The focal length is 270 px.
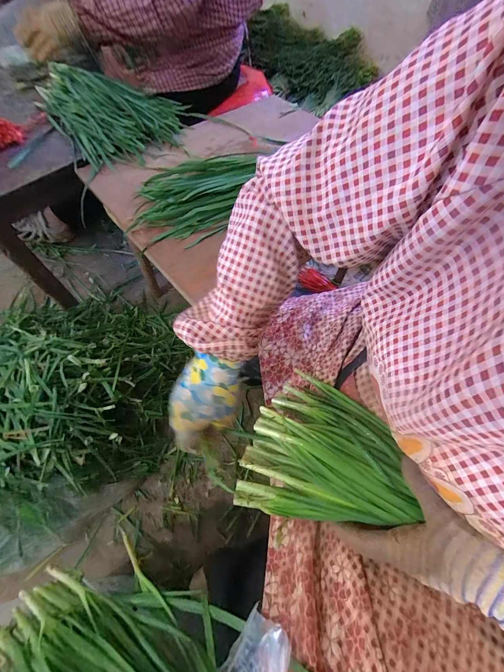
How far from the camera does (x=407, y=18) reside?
1.127 metres

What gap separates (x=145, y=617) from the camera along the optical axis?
27.2 cm

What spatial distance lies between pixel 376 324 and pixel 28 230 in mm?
1100

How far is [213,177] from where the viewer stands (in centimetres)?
52.2

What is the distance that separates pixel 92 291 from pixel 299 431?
2.806 ft

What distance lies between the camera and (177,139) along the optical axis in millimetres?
608

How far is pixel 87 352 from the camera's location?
593mm

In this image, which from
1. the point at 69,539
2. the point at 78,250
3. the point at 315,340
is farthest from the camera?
the point at 78,250

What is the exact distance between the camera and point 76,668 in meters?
0.231

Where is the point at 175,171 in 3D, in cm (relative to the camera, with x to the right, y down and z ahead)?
(-15.7, -34.0, 55.4)

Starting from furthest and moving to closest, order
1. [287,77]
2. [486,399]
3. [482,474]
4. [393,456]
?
[287,77] → [393,456] → [482,474] → [486,399]

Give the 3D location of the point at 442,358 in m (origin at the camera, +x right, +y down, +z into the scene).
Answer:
(0.127, 0.015, 0.178)

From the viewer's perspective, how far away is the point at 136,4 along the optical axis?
1.957 feet

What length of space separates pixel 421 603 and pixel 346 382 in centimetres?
20.4

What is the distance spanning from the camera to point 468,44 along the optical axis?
146mm

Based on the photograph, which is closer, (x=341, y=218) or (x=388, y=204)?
(x=388, y=204)

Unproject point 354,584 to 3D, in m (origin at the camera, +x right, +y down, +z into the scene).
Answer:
(0.095, 0.230, 0.248)

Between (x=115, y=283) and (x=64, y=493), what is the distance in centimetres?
61.7

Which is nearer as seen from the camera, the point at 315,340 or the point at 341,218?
the point at 341,218

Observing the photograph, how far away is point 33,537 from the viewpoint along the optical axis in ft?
1.645

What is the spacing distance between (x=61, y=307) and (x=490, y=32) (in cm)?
93.0

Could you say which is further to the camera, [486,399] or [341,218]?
[341,218]

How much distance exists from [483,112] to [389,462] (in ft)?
0.907
